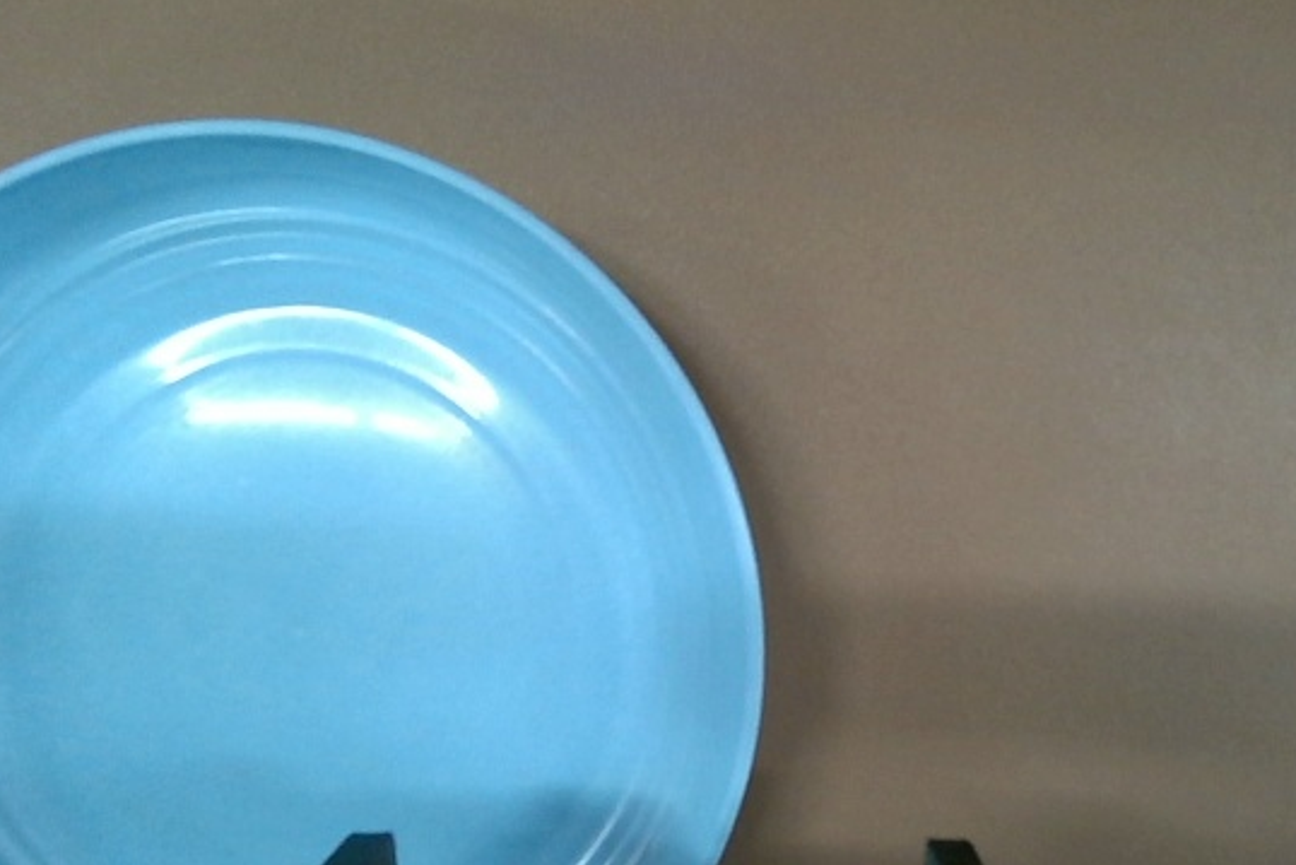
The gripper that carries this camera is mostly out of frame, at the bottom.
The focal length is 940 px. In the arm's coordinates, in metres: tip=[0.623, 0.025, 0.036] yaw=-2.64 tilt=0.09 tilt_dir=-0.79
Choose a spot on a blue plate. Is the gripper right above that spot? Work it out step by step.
Blue plate: pixel (352, 526)
Spot straight below the gripper: (680, 814)
Gap right in the picture ≈ -0.068 m
Gap up in the picture ≈ 0.059 m
Picture right, in the arm's axes = (cos(yaw), sin(yaw)) = (cos(-2.64), sin(-2.64)) = (-0.877, -0.481)
Picture up, in the arm's axes = (-sin(yaw), cos(yaw)) = (0.481, -0.877)
Move = gap right × picture right + gap up × picture up = -0.068 × (-0.877, -0.481) + 0.059 × (0.481, -0.877) = (0.088, -0.019) m
Target = tip + move = (0.623, 0.025) + (0.088, -0.019) = (0.711, 0.006) m
Distance to move = √(0.088² + (-0.019)²) = 0.090 m
Lined up (within 0.02 m)? 0.090 ≥ 0.02, so no
